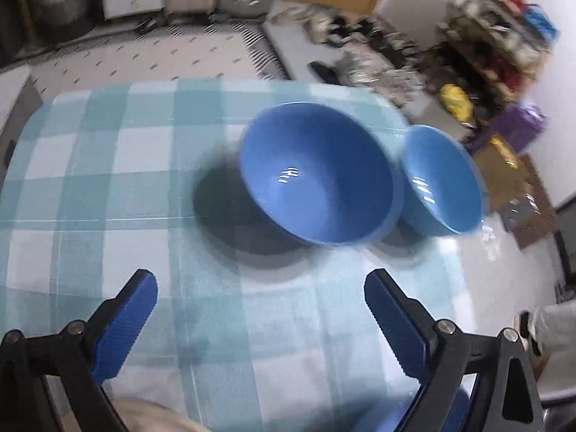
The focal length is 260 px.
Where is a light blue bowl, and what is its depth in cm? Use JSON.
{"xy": [314, 169], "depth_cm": 32.1}
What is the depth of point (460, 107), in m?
0.826
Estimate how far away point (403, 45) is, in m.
1.472
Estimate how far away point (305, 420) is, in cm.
19.8
